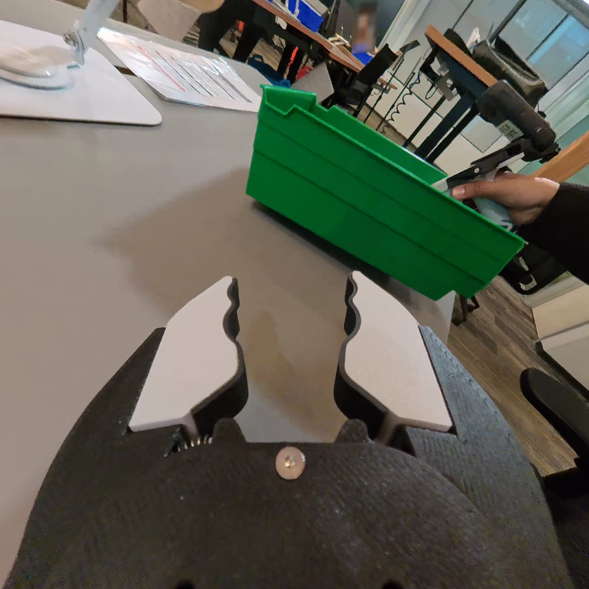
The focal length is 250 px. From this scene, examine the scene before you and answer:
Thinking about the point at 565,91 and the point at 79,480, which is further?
the point at 565,91

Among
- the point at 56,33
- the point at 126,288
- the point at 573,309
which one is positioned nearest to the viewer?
the point at 126,288

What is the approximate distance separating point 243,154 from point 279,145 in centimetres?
16.7

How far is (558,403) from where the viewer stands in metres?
0.317

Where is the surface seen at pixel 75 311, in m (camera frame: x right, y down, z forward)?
(-0.138, 0.011, 0.156)

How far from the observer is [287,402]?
190 millimetres

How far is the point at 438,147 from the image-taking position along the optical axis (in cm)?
221.0

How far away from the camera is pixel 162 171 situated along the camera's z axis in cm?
26.9

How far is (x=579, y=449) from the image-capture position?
0.971 feet

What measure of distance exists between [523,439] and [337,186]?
83.68 inches

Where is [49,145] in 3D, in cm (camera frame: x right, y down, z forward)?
(-21.5, -13.1, 21.7)

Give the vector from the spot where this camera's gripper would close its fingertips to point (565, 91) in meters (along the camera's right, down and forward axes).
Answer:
(4.931, -3.677, 4.346)

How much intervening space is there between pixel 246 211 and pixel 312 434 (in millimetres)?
247

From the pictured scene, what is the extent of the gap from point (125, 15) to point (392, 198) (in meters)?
3.114

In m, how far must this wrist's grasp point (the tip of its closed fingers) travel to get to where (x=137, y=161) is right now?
0.238

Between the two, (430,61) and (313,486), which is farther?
(430,61)

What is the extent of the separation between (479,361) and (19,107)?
2.342m

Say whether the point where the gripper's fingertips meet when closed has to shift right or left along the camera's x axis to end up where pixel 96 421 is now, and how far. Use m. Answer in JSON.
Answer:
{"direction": "left", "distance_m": 0.048}

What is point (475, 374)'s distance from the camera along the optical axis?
1684mm

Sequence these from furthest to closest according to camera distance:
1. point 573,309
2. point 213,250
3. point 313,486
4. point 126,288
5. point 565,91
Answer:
point 565,91
point 573,309
point 213,250
point 126,288
point 313,486

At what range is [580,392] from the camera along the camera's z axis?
232.4 centimetres

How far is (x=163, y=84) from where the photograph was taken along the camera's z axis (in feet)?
1.235

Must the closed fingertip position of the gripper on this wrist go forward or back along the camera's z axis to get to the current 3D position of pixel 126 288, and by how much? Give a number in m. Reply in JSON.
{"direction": "forward", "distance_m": 0.036}

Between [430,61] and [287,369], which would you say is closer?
[287,369]

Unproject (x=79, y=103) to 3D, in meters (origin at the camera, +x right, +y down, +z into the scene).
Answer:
(-0.226, -0.201, 0.260)

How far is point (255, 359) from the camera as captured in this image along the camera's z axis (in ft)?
0.646

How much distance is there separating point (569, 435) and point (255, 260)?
42.8 centimetres
